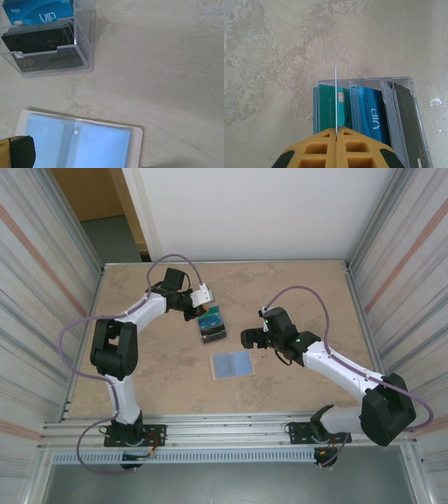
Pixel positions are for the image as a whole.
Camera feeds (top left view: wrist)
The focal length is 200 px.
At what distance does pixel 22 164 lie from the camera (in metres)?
0.092

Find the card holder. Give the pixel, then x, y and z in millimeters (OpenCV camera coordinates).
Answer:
[76,153], at (-40, 80, 233)

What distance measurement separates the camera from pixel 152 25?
0.247 metres

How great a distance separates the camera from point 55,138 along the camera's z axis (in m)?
0.243

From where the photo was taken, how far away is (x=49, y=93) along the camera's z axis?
0.884 feet

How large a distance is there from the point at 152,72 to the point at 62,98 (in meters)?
0.121

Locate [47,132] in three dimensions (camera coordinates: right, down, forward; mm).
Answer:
(-78, 59, 248)

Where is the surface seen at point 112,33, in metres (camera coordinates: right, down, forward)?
(0.001, -0.068, 0.262)

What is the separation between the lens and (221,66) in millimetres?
211

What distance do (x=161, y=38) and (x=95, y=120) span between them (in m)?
0.130

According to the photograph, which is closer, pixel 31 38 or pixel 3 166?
pixel 3 166

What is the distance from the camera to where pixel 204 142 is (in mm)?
200

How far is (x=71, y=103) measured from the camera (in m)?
0.256

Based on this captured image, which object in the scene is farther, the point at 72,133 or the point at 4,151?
the point at 72,133

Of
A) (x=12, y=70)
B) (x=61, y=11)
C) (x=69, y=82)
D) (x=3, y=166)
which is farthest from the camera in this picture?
(x=12, y=70)

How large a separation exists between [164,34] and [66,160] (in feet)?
0.627

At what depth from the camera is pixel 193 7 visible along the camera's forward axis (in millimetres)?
236

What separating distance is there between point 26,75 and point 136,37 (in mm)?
164
